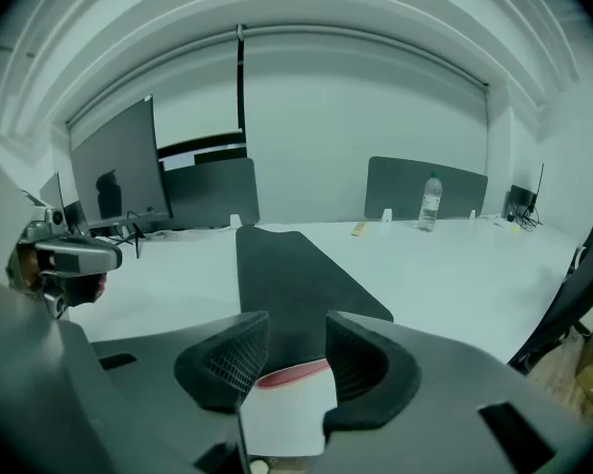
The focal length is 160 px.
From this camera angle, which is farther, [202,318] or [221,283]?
[221,283]

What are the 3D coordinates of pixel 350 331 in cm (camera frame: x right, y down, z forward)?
(3.0, 5.2, 7.9)

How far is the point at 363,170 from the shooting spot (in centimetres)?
76.7

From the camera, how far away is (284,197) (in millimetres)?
824

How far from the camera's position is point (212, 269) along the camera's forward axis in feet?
1.165

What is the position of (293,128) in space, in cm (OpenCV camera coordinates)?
(-1.8, -52.7, 69.1)

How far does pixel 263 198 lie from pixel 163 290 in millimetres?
637

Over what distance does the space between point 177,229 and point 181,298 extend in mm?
462

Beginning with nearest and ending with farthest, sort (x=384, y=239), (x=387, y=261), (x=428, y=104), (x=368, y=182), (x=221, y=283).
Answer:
(x=221, y=283) < (x=387, y=261) < (x=384, y=239) < (x=368, y=182) < (x=428, y=104)

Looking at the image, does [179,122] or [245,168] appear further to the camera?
[179,122]

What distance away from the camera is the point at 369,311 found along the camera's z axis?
230mm

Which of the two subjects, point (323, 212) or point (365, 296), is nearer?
point (365, 296)

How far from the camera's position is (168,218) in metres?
0.411

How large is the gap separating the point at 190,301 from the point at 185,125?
915 mm

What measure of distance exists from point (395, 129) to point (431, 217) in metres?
0.549

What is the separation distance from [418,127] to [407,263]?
2.846 feet

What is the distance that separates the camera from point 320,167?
2.505 ft

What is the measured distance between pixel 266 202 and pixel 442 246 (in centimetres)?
78.4

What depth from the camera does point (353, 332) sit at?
0.251 feet

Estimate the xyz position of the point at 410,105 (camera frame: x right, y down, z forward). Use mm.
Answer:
(629, -731, 618)

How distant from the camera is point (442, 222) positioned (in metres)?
0.573

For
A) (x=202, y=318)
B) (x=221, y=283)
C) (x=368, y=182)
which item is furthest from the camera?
(x=368, y=182)

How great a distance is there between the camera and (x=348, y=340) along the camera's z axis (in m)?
0.080
